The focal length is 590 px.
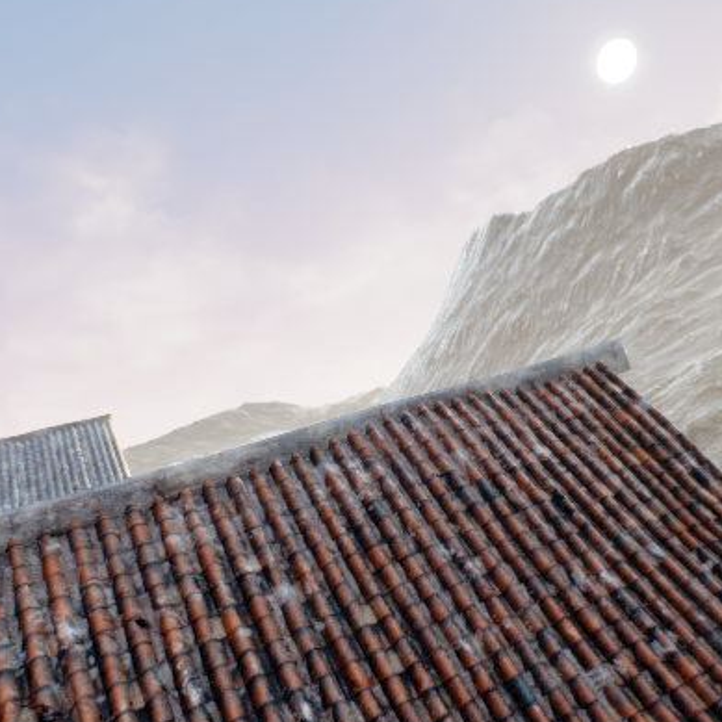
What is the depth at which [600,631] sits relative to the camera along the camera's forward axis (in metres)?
4.14

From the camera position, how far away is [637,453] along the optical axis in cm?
578

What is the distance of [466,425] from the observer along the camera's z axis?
588 cm

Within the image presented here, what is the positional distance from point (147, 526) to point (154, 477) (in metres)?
0.43

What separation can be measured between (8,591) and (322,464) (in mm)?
2512

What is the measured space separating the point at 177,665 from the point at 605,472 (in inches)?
162

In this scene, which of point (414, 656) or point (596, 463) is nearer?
point (414, 656)

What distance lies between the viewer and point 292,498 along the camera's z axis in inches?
195

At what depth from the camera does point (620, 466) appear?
220 inches

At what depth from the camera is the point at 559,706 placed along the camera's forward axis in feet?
12.1

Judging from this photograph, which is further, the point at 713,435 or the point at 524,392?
the point at 713,435

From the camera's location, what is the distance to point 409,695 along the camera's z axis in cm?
372

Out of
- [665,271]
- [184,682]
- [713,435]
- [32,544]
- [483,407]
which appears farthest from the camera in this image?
[665,271]

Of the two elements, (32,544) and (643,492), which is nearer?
(32,544)

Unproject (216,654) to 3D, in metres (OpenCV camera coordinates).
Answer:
(-0.98, 2.00, 3.85)

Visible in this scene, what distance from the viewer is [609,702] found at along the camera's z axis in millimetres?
3747

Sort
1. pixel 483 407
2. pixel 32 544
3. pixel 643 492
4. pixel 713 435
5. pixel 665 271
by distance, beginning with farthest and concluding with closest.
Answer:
pixel 665 271 → pixel 713 435 → pixel 483 407 → pixel 643 492 → pixel 32 544

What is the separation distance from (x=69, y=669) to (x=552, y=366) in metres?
5.41

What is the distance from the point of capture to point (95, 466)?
49.7 ft

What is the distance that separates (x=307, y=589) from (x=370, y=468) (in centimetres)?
133

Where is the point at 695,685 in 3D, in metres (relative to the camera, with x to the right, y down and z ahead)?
(2.42, 2.35, 3.85)

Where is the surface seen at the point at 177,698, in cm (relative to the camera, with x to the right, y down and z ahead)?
(-119, 220, 365)

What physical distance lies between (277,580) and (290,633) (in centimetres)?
43
